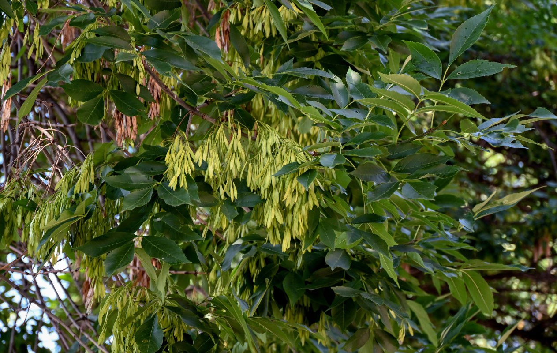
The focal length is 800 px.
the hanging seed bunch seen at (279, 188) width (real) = 8.0 cm
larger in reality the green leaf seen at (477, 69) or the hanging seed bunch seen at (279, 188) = the hanging seed bunch
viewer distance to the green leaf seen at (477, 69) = 93.5 cm
